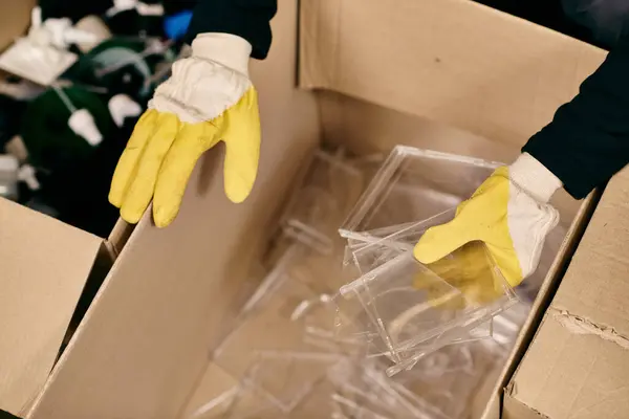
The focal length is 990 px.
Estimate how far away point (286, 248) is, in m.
1.32
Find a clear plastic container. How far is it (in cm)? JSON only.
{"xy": [431, 301], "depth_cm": 102.6}
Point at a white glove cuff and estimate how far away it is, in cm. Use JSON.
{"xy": [223, 50], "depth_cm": 101.8}
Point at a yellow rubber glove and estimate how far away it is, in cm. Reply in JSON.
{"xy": [191, 130], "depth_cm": 96.7}
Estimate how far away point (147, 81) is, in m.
1.19
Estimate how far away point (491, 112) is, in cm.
112.2
